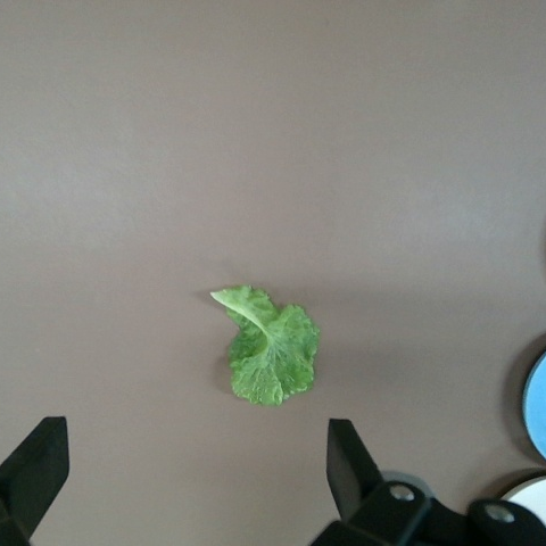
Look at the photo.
With respect to the gripper, is the lettuce located on the left or on the right? Answer in a sentence.
The lettuce is positioned to the gripper's right.

In gripper-forward terms, how far away is the lettuce from the tips? Answer in a sentence.
The forward distance from the fingertips along the gripper's axis to the lettuce is 373 mm.

